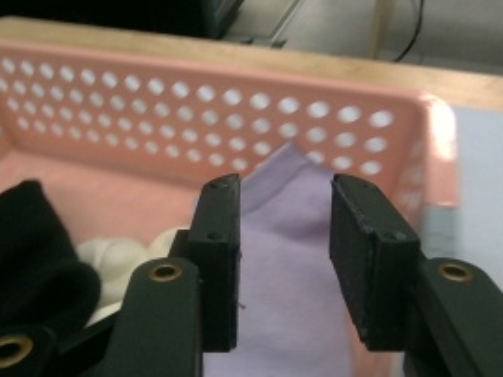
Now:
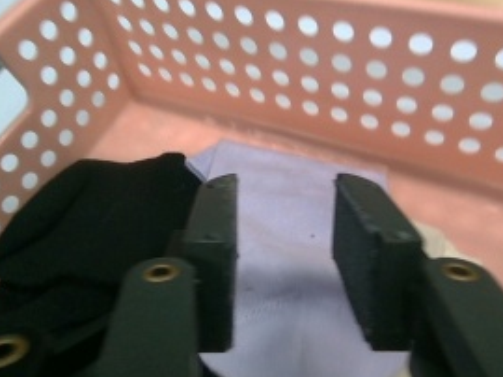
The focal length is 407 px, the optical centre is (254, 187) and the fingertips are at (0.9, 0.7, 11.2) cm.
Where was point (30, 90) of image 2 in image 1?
out of view
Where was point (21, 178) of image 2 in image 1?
out of view
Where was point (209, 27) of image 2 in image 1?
[93, 90]
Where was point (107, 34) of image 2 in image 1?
out of view
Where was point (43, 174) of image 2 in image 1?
out of view
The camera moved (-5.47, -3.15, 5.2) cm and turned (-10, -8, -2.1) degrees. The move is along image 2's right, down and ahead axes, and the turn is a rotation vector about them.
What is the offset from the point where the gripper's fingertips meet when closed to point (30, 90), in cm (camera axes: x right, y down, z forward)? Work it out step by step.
Match in image 1: out of view, so can't triangulate
Depth ≈ 19.4 cm
Right of the camera = (x − centre x) × depth ÷ focal length = (30 − 254) × 19.4 ÷ 407 = -10.7 cm
Down from the camera = (y − centre y) × depth ÷ focal length = (90 − 187) × 19.4 ÷ 407 = -4.6 cm
Offset = (right, down, depth) − fingertips = (-10.7, -4.6, 19.4) − (0.9, 0.7, 11.2) = (-11.6, -5.3, 8.2) cm
Between the fingers? no
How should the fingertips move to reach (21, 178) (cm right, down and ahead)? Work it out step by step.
Match in image 1: out of view, so can't triangulate
Depth ≈ 20.1 cm
Right of the camera = (x − centre x) × depth ÷ focal length = (21 − 254) × 20.1 ÷ 407 = -11.5 cm
Down from the camera = (y − centre y) × depth ÷ focal length = (178 − 187) × 20.1 ÷ 407 = -0.4 cm
Offset = (right, down, depth) − fingertips = (-11.5, -0.4, 20.1) − (0.9, 0.7, 11.2) = (-12.4, -1.1, 8.9) cm
Between the fingers? no
